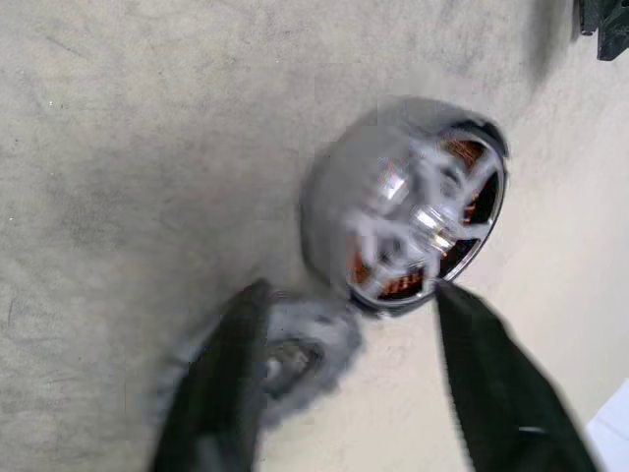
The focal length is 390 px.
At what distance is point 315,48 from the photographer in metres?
0.13

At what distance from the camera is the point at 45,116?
9.6cm

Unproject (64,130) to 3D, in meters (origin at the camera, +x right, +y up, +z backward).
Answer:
(-0.064, 0.027, -0.100)

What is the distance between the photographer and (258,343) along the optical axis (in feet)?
0.26

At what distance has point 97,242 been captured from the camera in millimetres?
114

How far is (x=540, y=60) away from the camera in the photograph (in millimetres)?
198

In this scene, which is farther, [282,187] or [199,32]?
[282,187]

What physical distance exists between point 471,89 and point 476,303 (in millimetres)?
126

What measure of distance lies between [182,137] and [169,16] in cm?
3.2

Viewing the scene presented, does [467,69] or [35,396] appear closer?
[35,396]

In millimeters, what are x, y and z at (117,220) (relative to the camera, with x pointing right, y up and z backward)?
(-57, 4, -115)

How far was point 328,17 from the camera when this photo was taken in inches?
4.99

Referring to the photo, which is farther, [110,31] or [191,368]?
[110,31]

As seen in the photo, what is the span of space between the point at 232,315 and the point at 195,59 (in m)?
0.07

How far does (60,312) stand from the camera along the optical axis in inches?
4.52

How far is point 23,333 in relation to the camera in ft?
0.36

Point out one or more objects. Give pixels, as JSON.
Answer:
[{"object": "spoked rotor", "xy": [431, 221]}, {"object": "lid", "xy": [295, 358]}]

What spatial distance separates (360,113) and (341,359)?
0.09 metres
